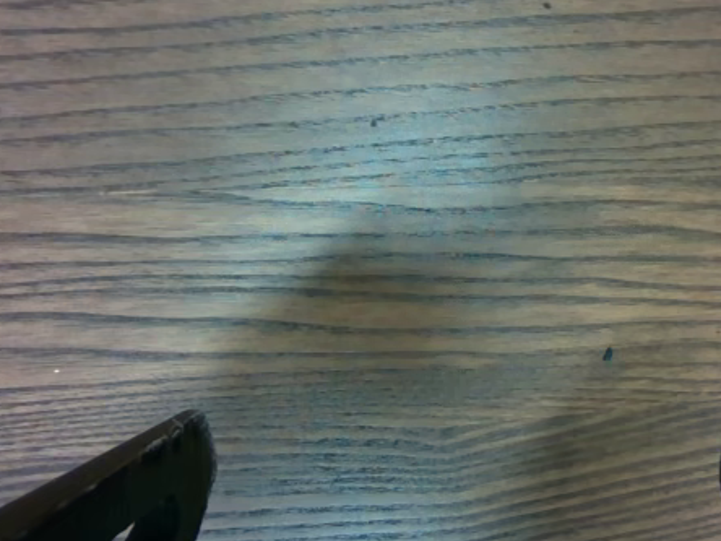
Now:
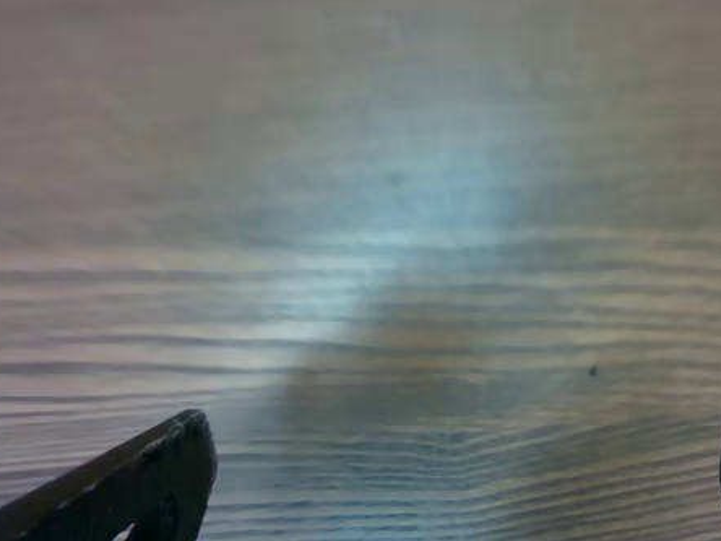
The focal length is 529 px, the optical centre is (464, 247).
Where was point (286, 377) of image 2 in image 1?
[240, 362]
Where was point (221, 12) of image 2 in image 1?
out of view
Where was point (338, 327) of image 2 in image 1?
[303, 302]
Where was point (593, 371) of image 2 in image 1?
[607, 353]
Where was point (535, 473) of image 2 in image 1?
[536, 471]
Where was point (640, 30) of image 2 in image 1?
out of view
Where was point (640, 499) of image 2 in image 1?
[655, 498]
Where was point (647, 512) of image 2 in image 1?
[662, 512]
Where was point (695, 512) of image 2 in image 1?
[714, 511]
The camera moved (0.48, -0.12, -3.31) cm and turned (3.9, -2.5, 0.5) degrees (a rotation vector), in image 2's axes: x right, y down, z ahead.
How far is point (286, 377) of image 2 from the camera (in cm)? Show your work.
Match in image 1: (240, 362)
Lens distortion: small
With the camera's turn undone = (240, 362) rotated by (-3.9, 2.5, -0.5) degrees = (264, 400)
Disparity in y = 400 - 377 = 23 px
Pixels from centre = 400 - 247 = 153 px
Depth = (focal length * move down - pixels from centre * move ahead) / disparity = (529 * (-0.12) - 153 * (-3.31)) / 23 = (-63.48 - (-506.43)) / 23 = 442.95 / 23 = 19.3 cm
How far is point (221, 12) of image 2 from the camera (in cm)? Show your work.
Match in image 1: out of view, so can't triangulate
Depth by eye ~ 20.4 cm
